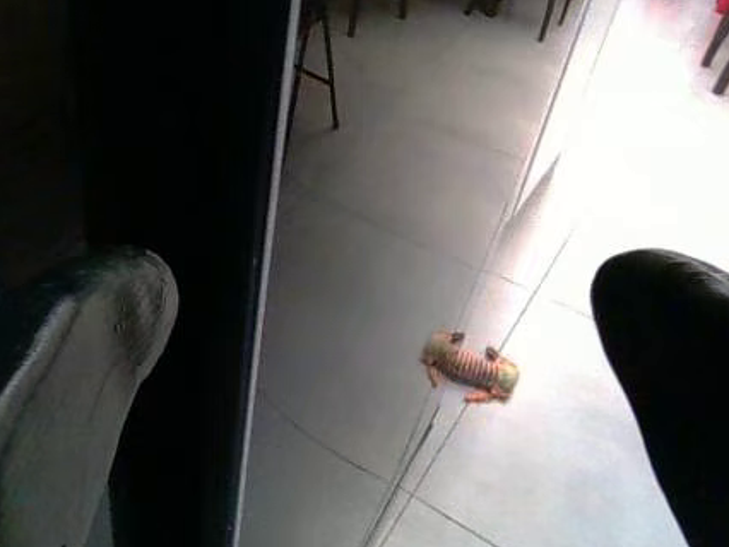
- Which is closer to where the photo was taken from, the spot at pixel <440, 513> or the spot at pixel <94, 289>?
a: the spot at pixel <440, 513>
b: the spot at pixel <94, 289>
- b
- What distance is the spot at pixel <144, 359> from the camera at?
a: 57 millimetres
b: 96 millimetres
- b
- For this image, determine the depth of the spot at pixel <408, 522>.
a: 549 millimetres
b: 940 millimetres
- b
